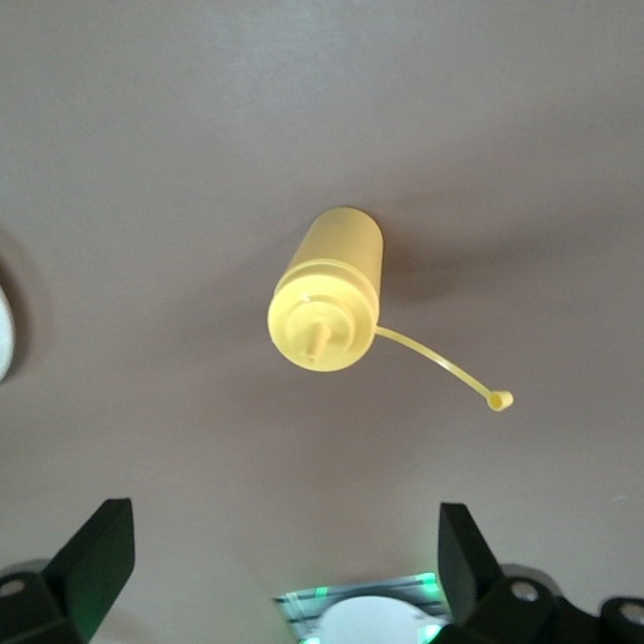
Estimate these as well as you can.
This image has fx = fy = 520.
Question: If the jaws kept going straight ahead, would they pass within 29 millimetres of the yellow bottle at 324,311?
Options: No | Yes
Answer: No

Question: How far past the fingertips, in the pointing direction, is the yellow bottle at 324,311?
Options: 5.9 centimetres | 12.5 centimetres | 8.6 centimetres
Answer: 12.5 centimetres

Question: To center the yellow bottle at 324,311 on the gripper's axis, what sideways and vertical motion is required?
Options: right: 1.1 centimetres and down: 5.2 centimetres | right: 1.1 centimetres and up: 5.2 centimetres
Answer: right: 1.1 centimetres and up: 5.2 centimetres

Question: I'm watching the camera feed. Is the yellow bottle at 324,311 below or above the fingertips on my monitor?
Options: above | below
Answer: above

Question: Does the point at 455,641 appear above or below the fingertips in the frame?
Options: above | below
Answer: below

